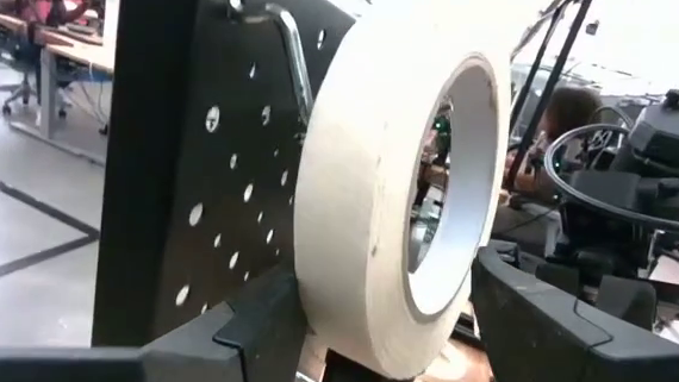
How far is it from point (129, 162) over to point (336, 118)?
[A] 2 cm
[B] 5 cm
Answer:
[B] 5 cm
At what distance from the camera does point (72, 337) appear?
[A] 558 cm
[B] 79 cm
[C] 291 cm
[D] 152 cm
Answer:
[D] 152 cm
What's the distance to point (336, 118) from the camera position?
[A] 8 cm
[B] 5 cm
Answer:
[A] 8 cm
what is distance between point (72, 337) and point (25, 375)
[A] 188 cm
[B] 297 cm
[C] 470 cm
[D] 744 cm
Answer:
[A] 188 cm
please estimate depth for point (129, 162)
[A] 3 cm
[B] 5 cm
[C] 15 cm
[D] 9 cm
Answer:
[D] 9 cm
